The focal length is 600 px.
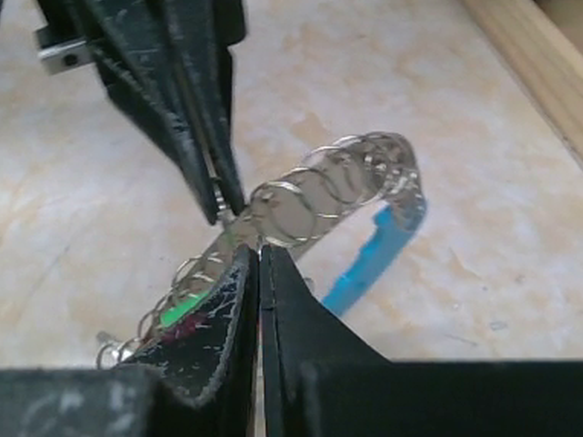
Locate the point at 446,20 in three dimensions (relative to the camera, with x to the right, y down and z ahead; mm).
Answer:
(144, -185, 548)

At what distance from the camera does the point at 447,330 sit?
1.125 feet

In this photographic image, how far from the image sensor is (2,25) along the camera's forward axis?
1.691ft

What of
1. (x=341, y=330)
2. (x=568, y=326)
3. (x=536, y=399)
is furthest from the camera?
(x=568, y=326)

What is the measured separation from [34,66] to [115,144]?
12.4cm

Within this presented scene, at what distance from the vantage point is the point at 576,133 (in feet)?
1.415

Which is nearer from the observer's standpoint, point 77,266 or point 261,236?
point 261,236

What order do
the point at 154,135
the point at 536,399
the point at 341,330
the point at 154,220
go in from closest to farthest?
the point at 536,399 → the point at 341,330 → the point at 154,135 → the point at 154,220

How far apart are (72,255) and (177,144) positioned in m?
0.215

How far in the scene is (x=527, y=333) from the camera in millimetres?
344

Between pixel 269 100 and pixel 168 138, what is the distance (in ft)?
0.955

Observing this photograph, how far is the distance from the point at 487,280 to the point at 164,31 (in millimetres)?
265

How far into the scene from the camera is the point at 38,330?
331 mm

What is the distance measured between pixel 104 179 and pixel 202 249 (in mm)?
91

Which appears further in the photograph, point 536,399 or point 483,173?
point 483,173

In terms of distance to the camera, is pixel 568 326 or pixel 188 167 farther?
pixel 568 326

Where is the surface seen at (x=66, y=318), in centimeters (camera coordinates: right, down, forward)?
(-12.6, 5.6, 33.6)

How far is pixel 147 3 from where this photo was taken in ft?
0.559

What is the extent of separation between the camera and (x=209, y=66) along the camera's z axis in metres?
0.176

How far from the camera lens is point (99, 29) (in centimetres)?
19.4

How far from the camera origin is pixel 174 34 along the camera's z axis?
17.3 cm

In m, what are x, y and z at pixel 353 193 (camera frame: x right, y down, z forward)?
(0.020, -0.008, 0.192)

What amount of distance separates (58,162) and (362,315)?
0.233 metres
